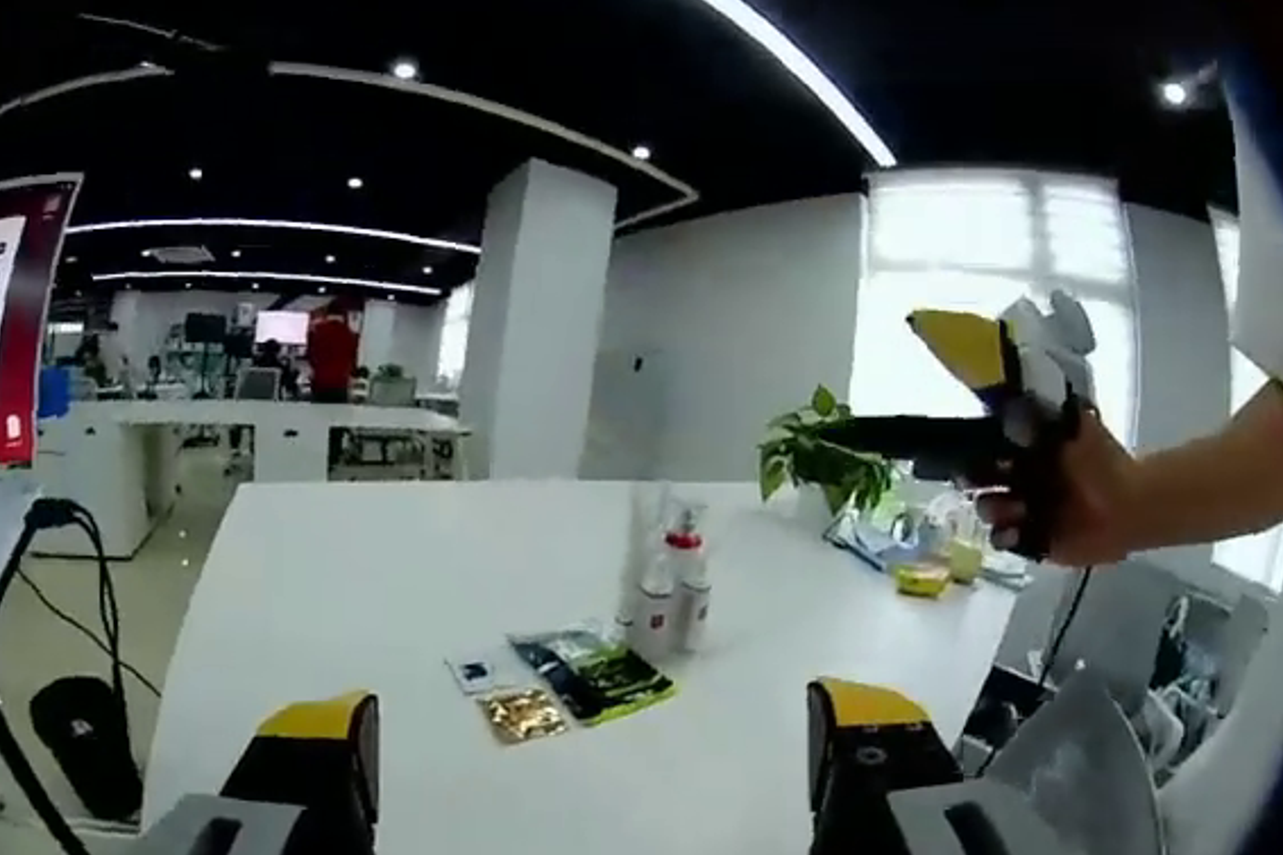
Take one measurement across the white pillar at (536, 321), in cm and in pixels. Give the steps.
Actual span ≈ 87.4 cm
Edges: (473, 313), (599, 329)
Apparent span = √((599 − 473)² + (329 − 313)²) = 127 px
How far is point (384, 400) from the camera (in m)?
4.206
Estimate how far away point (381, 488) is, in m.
1.053
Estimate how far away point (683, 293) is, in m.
3.382
